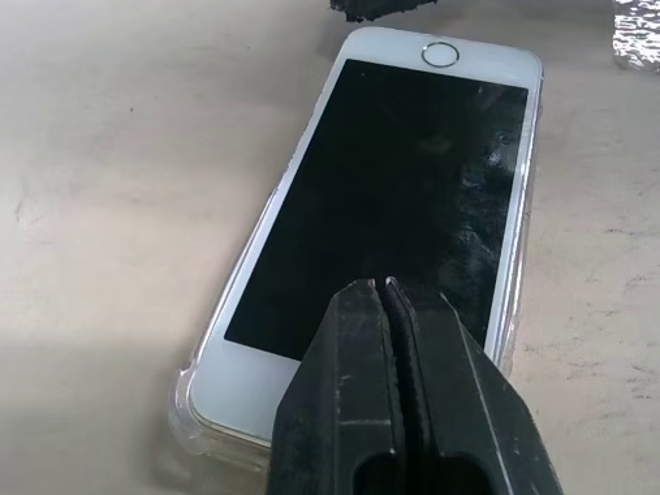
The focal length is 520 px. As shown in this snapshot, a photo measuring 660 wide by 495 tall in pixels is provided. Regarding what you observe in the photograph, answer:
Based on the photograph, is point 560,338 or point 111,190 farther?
point 111,190

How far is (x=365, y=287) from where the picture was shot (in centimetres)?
9.4

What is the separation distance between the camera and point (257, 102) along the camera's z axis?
15.7 cm

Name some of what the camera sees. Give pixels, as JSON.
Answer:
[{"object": "clear plastic phone case", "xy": [185, 426]}]

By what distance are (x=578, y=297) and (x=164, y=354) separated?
0.303ft

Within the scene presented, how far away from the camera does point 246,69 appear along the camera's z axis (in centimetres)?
16.6

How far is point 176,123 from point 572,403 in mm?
127

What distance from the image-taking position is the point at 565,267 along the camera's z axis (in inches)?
4.70

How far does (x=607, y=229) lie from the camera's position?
0.412 feet

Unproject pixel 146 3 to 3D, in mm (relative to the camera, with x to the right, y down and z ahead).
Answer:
(-65, -87, 187)

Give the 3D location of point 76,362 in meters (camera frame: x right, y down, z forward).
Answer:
(-0.054, 0.025, 0.109)

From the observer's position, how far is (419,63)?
15.2 centimetres

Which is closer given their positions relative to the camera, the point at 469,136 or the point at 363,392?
the point at 363,392

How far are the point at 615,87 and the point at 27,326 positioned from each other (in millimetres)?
173

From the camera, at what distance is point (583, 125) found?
0.484 ft

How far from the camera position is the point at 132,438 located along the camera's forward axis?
0.322 ft
